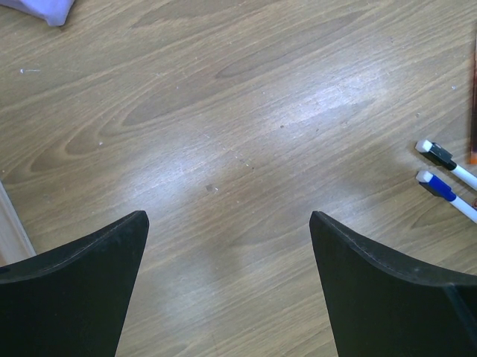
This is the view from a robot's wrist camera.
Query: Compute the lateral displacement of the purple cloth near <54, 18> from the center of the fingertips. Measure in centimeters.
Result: Looks like 15.0 cm left.
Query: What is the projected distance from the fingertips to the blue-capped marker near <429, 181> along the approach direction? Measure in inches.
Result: 3.6 in ahead.
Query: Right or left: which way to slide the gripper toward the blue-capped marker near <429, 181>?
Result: The answer is right.
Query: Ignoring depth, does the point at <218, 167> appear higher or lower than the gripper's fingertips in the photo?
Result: The point at <218, 167> is higher in the photo.
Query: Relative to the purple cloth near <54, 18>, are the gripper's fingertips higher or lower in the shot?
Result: In the shot, the gripper's fingertips appear lower than the purple cloth near <54, 18>.
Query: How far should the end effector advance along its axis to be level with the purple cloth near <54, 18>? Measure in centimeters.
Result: It's 17.9 cm.
